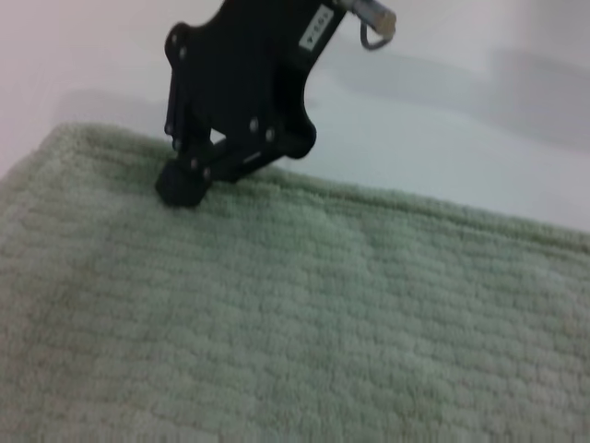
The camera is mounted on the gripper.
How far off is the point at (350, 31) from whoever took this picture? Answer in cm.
roughly 43.7 cm
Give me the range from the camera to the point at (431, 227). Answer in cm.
roughly 28.0 cm
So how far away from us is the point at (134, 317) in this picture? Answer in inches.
roughly 9.0 in
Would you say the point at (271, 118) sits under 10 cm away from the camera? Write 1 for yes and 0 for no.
0
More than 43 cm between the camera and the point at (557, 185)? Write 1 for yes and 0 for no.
0
